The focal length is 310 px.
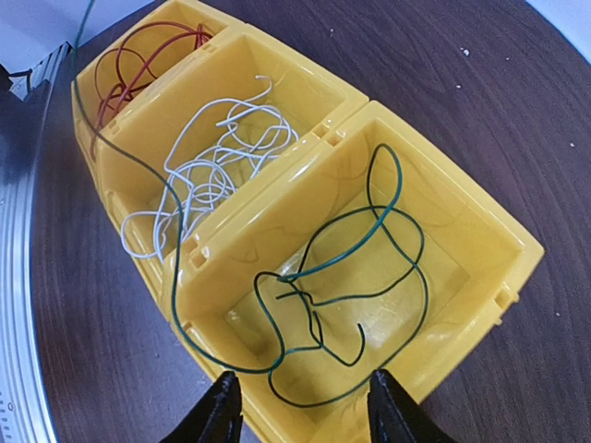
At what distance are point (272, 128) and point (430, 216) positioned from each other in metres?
0.130

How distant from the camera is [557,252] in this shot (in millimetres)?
183

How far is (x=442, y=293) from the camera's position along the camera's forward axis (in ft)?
0.623

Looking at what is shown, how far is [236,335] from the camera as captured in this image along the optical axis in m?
0.202

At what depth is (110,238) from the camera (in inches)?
9.92

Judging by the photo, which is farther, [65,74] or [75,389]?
[65,74]

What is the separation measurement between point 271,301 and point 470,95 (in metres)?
0.242

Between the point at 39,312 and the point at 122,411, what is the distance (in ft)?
0.489

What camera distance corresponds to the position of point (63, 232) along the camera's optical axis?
26.7 cm

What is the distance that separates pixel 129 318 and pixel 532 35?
512 mm

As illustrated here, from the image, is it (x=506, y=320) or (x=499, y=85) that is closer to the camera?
(x=506, y=320)

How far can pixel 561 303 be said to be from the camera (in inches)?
6.74

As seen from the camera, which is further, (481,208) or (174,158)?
(174,158)

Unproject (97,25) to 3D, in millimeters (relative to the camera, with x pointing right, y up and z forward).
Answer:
(-358, 343, 399)

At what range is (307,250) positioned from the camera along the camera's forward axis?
21.2 cm

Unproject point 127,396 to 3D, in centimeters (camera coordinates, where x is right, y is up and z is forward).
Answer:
(-14.1, -14.5, 20.2)

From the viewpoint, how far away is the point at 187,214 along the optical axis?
0.731 ft
